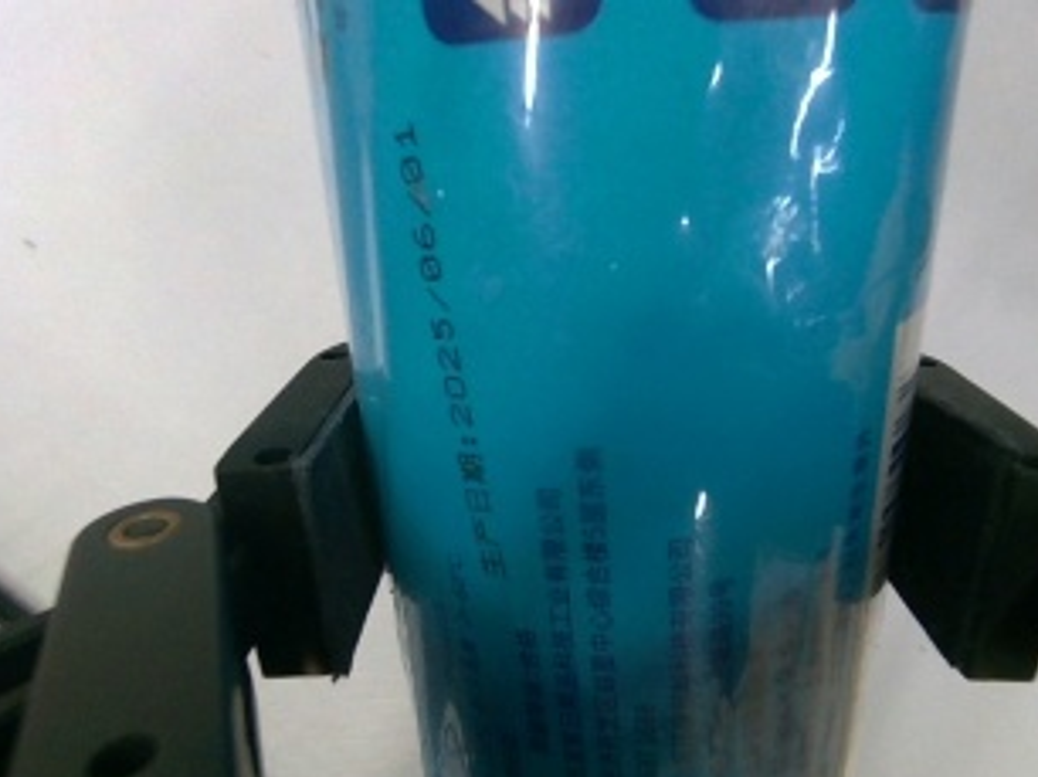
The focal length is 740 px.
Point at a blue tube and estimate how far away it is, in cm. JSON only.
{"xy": [636, 174], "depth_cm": 5.7}
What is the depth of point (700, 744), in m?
0.076
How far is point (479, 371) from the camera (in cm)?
6.5
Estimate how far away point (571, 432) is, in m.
0.064
